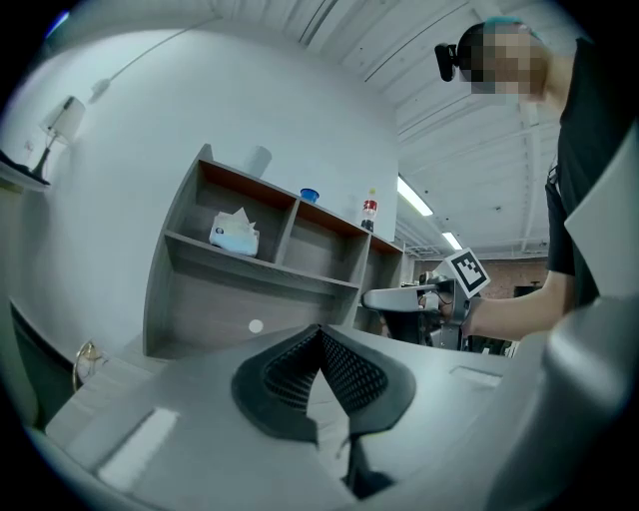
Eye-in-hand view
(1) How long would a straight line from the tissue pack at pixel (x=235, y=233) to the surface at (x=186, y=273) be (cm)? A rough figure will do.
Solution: About 22 centimeters
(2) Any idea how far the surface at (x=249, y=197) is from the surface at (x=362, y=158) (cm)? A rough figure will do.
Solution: About 69 centimeters
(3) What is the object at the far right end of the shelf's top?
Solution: It is a bottle with a red label.
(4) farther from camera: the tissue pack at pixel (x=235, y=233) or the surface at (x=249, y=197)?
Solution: The surface at (x=249, y=197)
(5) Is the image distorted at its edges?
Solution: Yes, it has a curved fisheye look with dark corners.
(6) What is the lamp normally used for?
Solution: It is normally used to light up a room or desk.
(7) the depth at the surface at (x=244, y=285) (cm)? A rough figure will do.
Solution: About 46 centimeters
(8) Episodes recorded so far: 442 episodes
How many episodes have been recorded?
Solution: So far, 442 episodes have been recorded.
